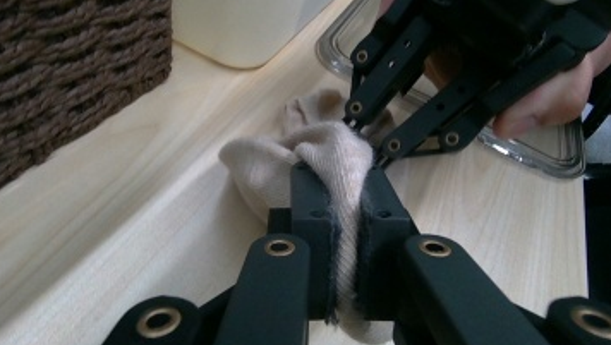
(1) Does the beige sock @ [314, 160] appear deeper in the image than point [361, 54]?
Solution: no
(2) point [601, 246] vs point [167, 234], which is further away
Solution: point [601, 246]
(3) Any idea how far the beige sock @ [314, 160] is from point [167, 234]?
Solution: 88mm
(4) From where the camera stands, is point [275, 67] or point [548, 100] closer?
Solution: point [548, 100]
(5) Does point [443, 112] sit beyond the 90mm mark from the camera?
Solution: yes
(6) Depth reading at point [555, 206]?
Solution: 231mm
